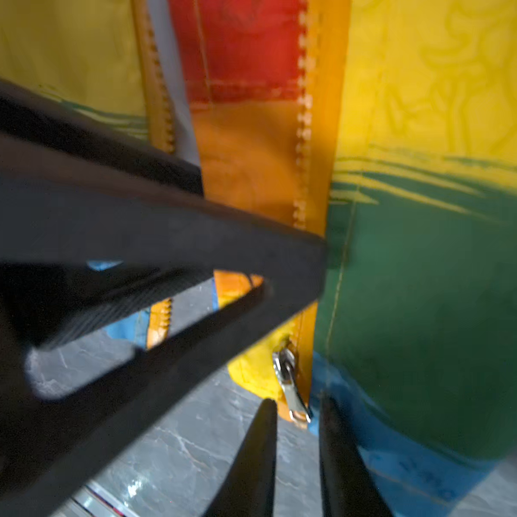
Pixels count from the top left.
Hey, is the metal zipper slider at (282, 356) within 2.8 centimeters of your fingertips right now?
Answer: yes
